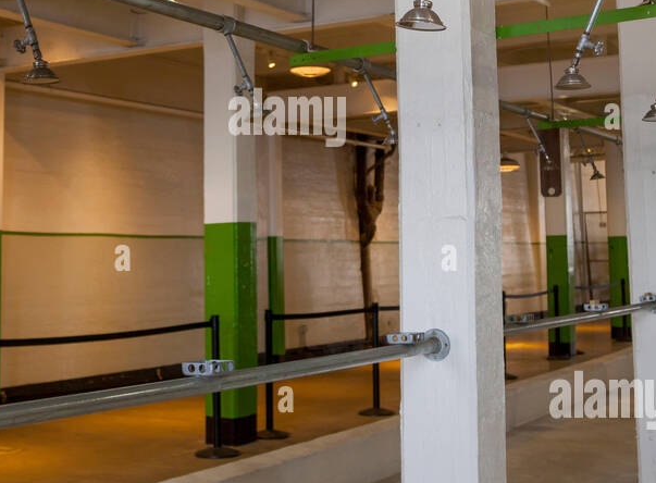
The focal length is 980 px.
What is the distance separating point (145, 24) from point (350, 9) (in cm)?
188

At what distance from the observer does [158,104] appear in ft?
36.3

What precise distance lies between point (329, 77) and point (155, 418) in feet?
15.6

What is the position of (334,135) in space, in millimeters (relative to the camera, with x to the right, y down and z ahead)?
(84, -1441, 13234)

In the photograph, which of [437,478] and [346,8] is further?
[346,8]

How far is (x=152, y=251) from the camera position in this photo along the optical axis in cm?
1135

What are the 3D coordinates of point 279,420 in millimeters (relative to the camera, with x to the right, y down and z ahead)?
(-421, 1508, 8430)

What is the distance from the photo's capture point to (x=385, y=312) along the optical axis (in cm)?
1550

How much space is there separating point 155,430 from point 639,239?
417cm

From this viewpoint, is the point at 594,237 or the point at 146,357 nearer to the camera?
the point at 146,357

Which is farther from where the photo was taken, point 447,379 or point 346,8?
point 346,8

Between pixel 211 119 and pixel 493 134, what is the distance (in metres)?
4.27

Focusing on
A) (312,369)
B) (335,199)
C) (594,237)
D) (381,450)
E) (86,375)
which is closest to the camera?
(312,369)

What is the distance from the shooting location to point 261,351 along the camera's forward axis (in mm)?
12000

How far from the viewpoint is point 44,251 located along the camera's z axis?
985 centimetres

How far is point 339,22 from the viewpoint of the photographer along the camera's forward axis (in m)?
7.67

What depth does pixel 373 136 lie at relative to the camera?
14.6 m

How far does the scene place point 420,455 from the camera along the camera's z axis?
3.56 meters

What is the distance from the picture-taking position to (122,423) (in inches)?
332

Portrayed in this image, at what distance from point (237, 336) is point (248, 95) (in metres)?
2.65

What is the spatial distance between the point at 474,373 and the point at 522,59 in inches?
332

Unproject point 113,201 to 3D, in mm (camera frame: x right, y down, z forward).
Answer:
(-2376, -441, 10766)

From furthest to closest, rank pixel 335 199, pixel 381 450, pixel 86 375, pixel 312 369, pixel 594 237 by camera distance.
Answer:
pixel 594 237
pixel 335 199
pixel 86 375
pixel 381 450
pixel 312 369
